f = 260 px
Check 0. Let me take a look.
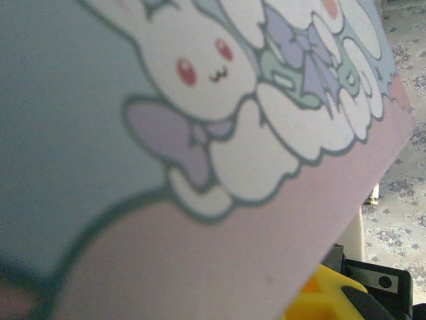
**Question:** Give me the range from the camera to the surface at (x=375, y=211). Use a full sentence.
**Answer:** In this image, the depth of the surface at (x=375, y=211) is roughly 56.4 centimeters.

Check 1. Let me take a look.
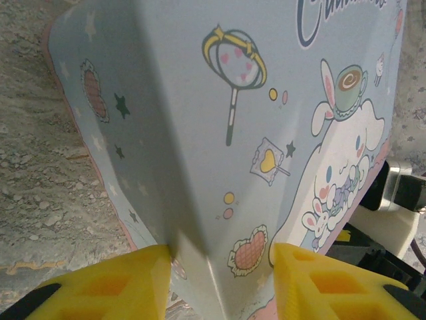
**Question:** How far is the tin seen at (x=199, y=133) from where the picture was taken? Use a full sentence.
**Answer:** Relative to the camera, the tin seen at (x=199, y=133) sits at a depth of 5.9 centimeters.

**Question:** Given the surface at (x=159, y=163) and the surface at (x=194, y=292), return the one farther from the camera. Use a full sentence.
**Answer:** Between the surface at (x=159, y=163) and the surface at (x=194, y=292), the one lying at greater depth is the surface at (x=194, y=292).

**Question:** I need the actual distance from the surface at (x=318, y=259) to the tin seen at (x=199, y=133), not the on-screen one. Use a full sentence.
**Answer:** Taking depth into account, the surface at (x=318, y=259) and the tin seen at (x=199, y=133) are 5.0 centimeters apart.

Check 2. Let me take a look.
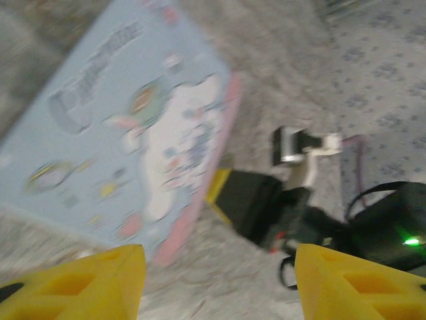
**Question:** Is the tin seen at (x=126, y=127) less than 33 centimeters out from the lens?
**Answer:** Yes

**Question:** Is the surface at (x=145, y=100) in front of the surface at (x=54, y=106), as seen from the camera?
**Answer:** No

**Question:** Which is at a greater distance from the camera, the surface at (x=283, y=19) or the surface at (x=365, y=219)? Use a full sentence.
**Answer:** Comparing the surface at (x=283, y=19) with the surface at (x=365, y=219), the object at greater depth is the surface at (x=283, y=19).

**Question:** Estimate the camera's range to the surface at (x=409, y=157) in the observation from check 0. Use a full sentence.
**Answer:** The estimated depth of the surface at (x=409, y=157) in the observation from check 0 from the camera is 52.6 centimeters.

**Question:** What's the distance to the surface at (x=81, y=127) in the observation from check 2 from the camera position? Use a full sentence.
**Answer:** As far as I can tell, the surface at (x=81, y=127) in the observation from check 2 is 14.7 centimeters from the camera.

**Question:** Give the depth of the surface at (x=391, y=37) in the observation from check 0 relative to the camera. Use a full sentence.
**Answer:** The surface at (x=391, y=37) in the observation from check 0 sits 54.9 centimeters from the camera.

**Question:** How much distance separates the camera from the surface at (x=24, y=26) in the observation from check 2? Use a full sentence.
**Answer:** The surface at (x=24, y=26) in the observation from check 2 lies at roughly 18.8 centimeters from the camera.

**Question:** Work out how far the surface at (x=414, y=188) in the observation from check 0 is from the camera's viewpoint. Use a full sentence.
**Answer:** Relative to the camera, the surface at (x=414, y=188) in the observation from check 0 sits at a depth of 51.8 centimeters.

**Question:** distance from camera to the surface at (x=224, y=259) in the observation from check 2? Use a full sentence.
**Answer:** The estimated depth of the surface at (x=224, y=259) in the observation from check 2 from the camera is 33.2 centimeters.

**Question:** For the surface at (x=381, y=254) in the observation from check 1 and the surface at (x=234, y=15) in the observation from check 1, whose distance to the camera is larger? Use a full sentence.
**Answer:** Out of the surface at (x=381, y=254) in the observation from check 1 and the surface at (x=234, y=15) in the observation from check 1, the one further from the camera is the surface at (x=381, y=254) in the observation from check 1.

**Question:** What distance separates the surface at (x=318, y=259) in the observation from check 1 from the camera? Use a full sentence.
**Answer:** The surface at (x=318, y=259) in the observation from check 1 lies at roughly 7.4 centimeters from the camera.

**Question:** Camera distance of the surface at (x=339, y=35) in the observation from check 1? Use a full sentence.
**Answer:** The surface at (x=339, y=35) in the observation from check 1 appears at a camera distance of 9.0 centimeters.

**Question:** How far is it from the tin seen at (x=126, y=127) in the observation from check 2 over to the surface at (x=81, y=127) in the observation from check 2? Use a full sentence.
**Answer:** The estimated distance from the surface at (x=81, y=127) in the observation from check 2 to the tin seen at (x=126, y=127) in the observation from check 2 is 2.7 centimeters.

